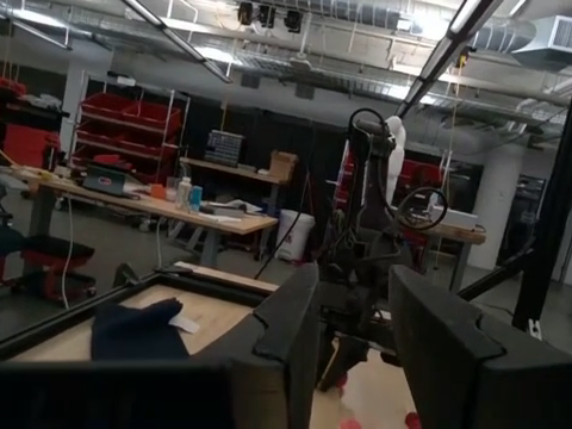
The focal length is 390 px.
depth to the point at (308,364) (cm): 8.2
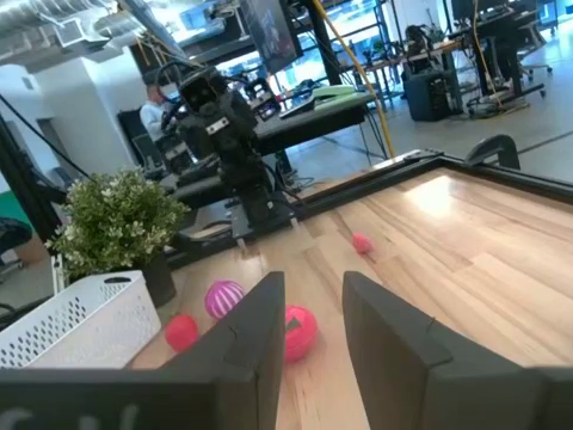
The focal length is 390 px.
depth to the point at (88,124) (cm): 514.2
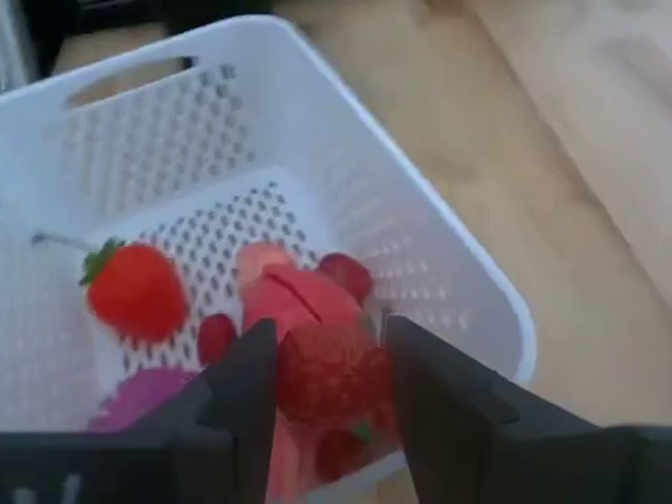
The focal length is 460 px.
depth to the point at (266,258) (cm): 20.1
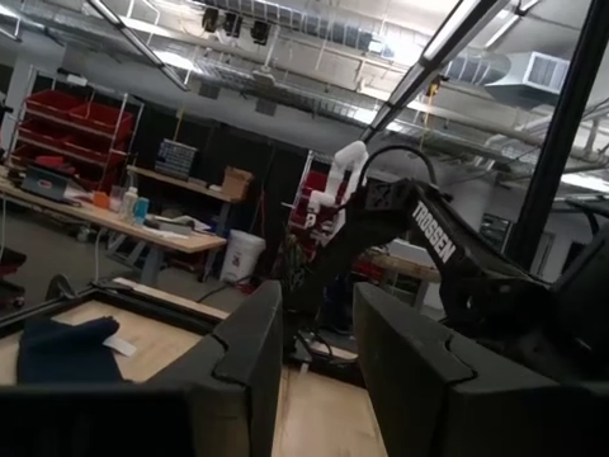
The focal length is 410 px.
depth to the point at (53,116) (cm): 461.4
